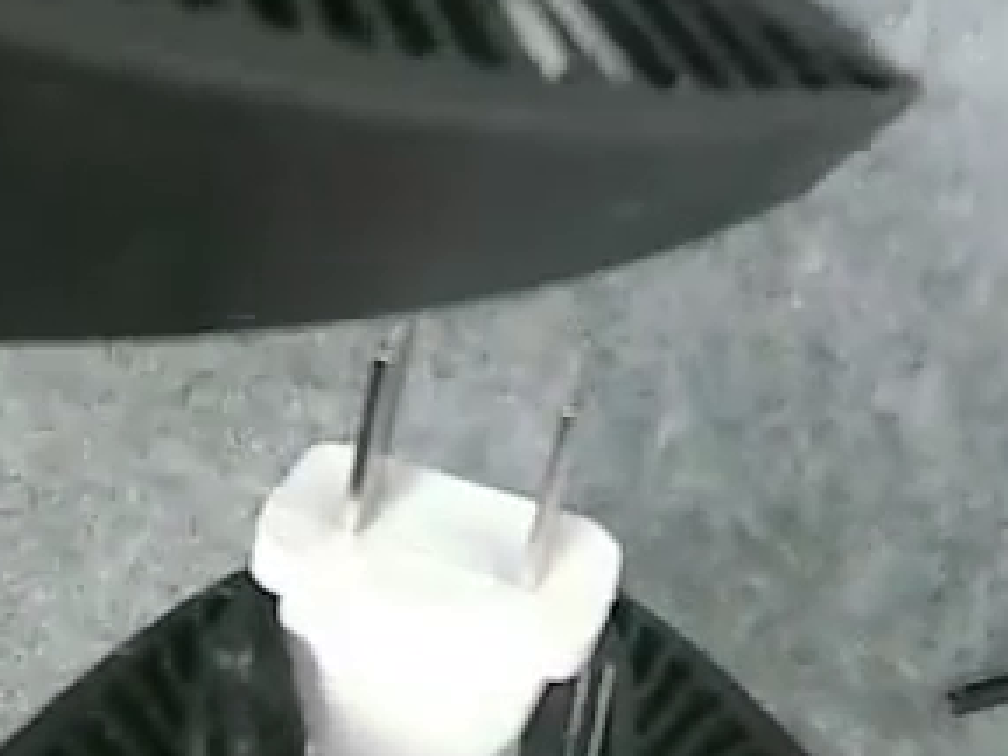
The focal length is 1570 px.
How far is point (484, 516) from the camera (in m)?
0.12
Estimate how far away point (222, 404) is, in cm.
20.5
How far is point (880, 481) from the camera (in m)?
0.23
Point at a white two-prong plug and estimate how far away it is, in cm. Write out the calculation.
Pixel: (435, 593)
Endpoints: (256, 530), (524, 720)
Size in pixels = sqrt((524 - 256)^2 + (720 - 530)^2) = 329 px
Physical size ≈ 2.5 cm
Depth = focal length * physical size / size in pixels = 1570 * 2.5 / 329 = 11.9 cm
